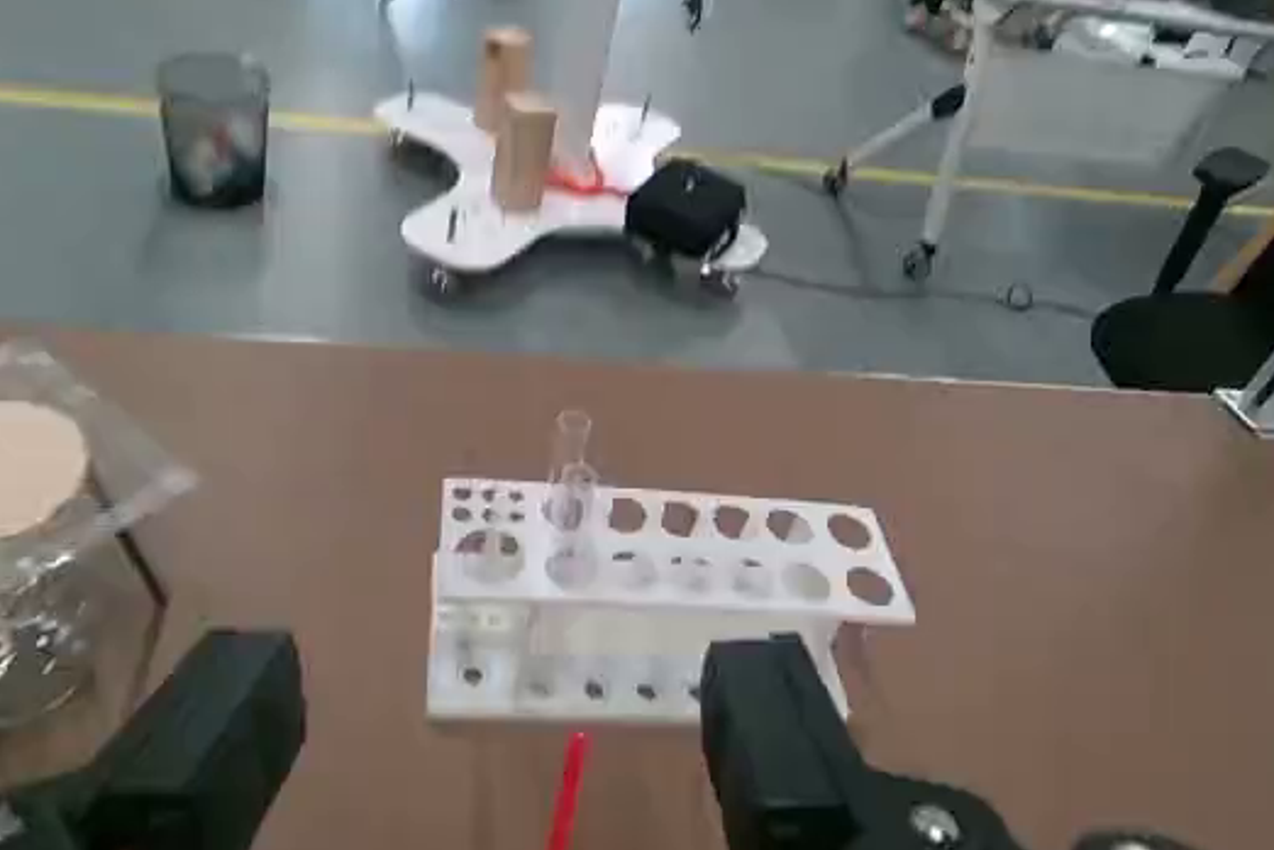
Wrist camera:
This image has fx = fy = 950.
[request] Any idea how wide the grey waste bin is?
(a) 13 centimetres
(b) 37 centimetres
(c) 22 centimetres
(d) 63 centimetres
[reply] c
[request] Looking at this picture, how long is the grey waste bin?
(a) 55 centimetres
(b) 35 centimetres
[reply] b
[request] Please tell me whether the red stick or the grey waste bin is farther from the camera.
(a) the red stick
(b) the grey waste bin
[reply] b
